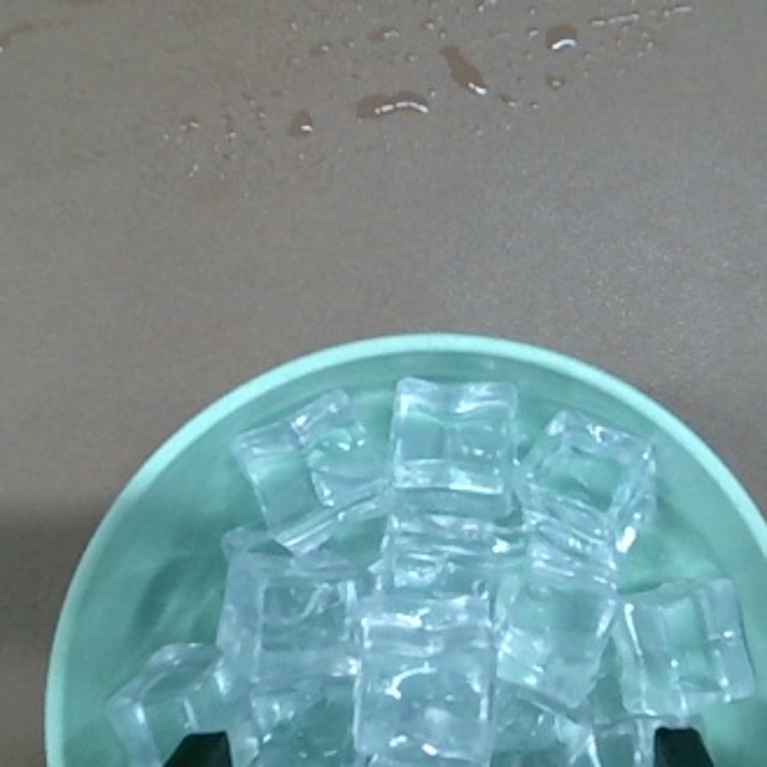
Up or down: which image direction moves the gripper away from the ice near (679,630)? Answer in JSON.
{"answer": "down"}
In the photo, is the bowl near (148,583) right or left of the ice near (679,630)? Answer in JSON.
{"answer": "left"}
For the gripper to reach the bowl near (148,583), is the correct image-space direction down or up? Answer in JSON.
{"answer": "up"}
